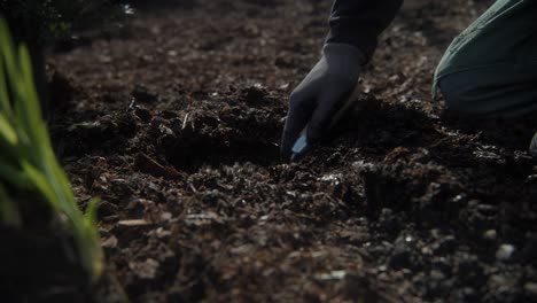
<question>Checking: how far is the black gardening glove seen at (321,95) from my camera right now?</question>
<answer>1180 millimeters</answer>
